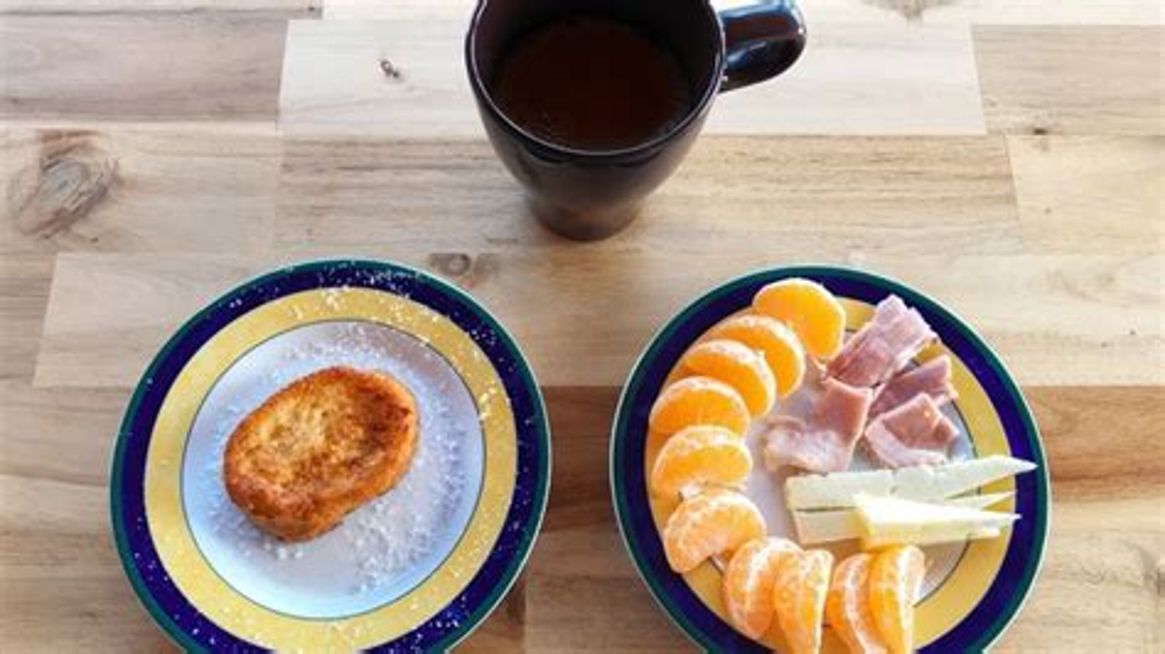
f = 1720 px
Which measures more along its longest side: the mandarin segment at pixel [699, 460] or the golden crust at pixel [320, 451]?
golden crust
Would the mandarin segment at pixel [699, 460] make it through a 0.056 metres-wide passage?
yes
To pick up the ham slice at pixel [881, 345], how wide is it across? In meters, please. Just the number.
0.03
